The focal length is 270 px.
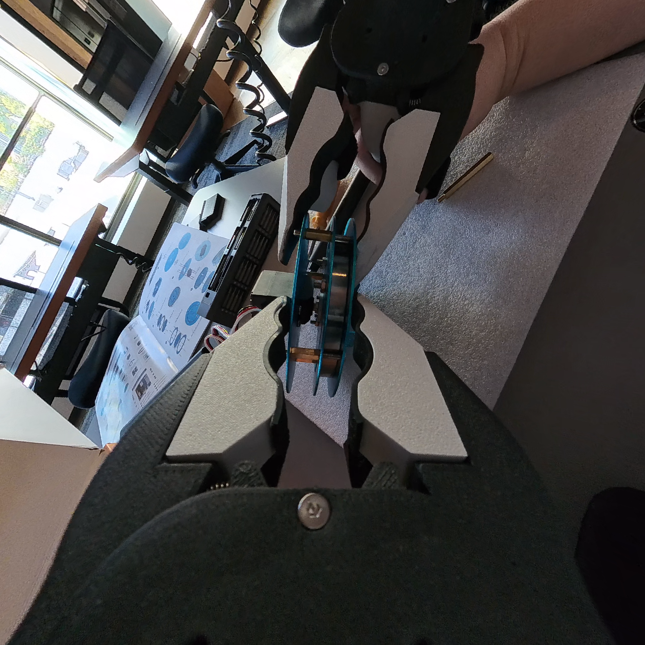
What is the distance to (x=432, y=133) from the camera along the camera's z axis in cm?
14.1

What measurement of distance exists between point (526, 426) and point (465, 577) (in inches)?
5.37

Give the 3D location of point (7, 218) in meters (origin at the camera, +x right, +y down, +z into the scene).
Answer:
(-2.668, -0.884, 2.295)

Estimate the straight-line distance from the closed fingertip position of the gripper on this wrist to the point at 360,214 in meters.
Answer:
0.154

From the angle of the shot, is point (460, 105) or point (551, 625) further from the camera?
point (460, 105)

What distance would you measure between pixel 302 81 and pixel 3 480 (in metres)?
0.386

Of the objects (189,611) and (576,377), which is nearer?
(189,611)

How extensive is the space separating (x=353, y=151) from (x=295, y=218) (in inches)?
2.65

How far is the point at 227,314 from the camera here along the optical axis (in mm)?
329

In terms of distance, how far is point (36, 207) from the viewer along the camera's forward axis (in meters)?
2.443

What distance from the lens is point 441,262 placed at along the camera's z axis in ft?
0.664

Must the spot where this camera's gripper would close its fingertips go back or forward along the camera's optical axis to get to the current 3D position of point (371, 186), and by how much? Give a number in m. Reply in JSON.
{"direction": "forward", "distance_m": 0.118}

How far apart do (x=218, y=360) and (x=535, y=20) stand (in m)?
0.272

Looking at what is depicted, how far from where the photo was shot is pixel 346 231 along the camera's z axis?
6.74 inches

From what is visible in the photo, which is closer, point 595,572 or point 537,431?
point 595,572

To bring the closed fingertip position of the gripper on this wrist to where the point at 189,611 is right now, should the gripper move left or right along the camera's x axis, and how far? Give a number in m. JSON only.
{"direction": "left", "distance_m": 0.019}

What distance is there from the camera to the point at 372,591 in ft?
0.135

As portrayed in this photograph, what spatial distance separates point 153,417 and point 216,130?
2058 mm

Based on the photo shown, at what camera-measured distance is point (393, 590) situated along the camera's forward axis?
1.62 inches

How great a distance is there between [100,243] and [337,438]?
161.0cm

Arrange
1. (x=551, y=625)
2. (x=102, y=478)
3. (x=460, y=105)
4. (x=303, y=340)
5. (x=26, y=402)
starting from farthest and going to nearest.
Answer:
(x=26, y=402) → (x=303, y=340) → (x=460, y=105) → (x=102, y=478) → (x=551, y=625)

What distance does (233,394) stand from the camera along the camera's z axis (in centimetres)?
7.9

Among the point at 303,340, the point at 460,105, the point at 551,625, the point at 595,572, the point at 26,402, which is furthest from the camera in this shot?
the point at 26,402

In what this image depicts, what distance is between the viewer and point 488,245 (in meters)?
0.186

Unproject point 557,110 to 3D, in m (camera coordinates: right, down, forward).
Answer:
(0.163, -0.147, 0.188)

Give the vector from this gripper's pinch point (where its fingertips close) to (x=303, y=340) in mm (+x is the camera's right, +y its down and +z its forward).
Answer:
(-17, 31, 109)

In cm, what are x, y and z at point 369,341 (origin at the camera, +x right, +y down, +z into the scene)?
(1.7, 0.7, 9.9)
